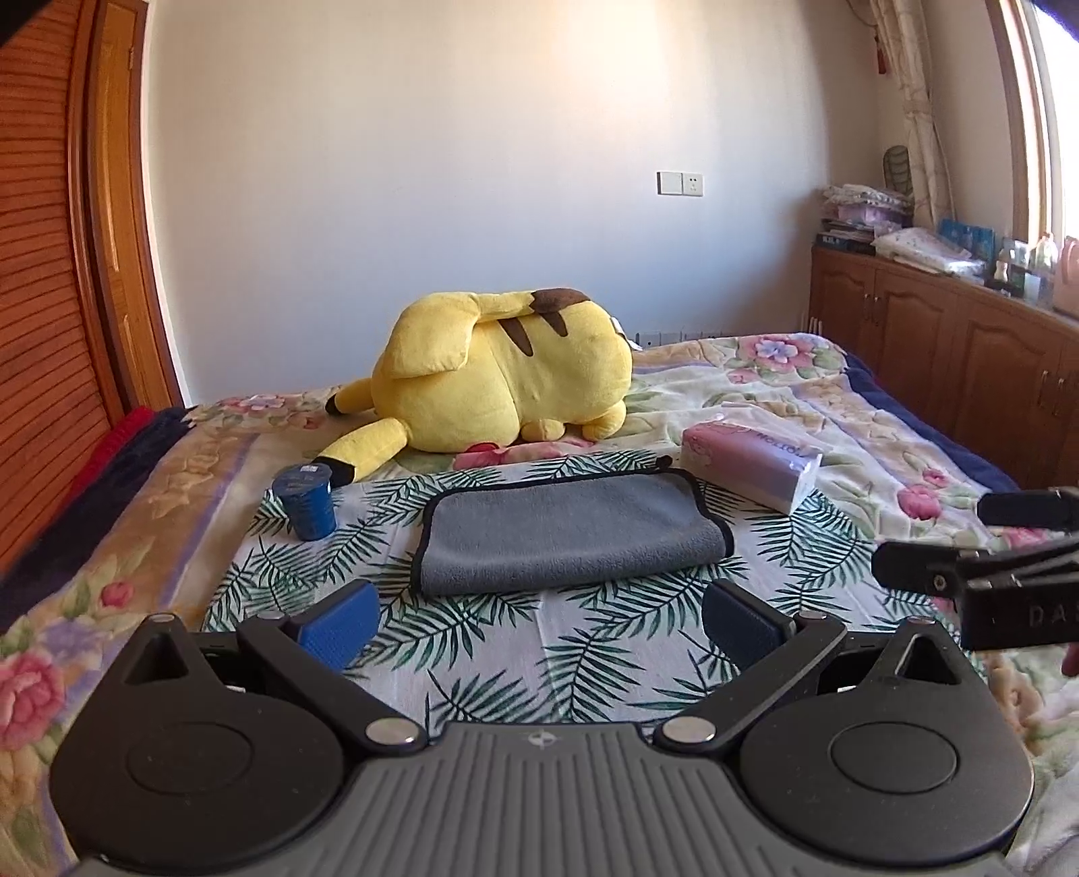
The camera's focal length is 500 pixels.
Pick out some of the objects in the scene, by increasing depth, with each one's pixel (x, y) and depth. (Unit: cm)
- blue plastic cup: [303, 492]; 46.0 cm
- gray towel: [526, 536]; 47.1 cm
- pink tissue pack: [777, 471]; 48.7 cm
- yellow plush toy: [455, 372]; 64.2 cm
- white plastic bag: [915, 247]; 113.7 cm
- white wall socket: [669, 183]; 146.5 cm
- white wall socket: [692, 185]; 147.3 cm

